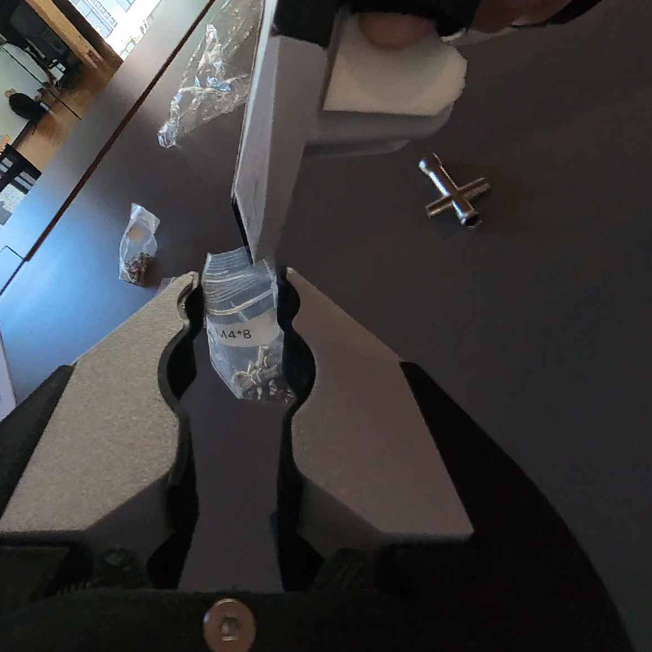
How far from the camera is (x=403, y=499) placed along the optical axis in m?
0.072

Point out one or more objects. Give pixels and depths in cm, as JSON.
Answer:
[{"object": "dark worktop", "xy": [577, 360], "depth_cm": 16.6}]

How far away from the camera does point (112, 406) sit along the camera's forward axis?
0.258 ft

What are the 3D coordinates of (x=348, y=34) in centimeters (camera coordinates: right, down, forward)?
(0.5, -7.8, 12.2)

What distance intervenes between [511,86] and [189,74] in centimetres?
32.0

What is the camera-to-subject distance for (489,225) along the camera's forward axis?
0.669ft

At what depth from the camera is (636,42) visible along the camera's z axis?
0.699ft

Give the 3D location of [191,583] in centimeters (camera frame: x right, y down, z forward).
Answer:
(-5.9, 11.0, 18.7)

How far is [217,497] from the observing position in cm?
20.0

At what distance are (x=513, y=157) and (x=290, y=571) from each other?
19.5 centimetres

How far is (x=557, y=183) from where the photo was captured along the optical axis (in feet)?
0.651

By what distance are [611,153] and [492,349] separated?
0.294 ft

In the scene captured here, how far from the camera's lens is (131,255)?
0.316 metres

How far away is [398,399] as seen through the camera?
0.295 feet
